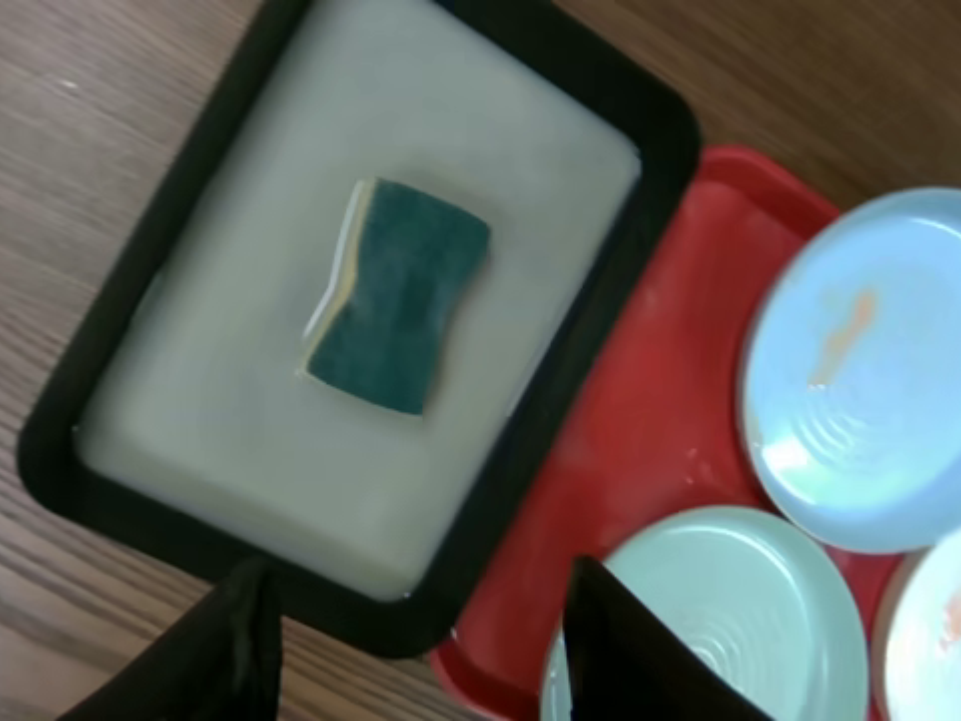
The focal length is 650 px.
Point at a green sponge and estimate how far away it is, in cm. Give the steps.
Pixel: (411, 253)
Opposite edges: (349, 393), (431, 197)
Apparent span = √((431 - 349)² + (393 - 197)²) = 212 px
Real span ≈ 8.7 cm
Distance from the camera = focal length × real span / apparent span = 650 × 8.7 / 212 = 26.7 cm
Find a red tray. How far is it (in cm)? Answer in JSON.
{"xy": [647, 459], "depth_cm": 32.6}
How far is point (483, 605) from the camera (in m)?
0.313
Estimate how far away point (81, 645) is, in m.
0.282
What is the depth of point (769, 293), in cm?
31.4
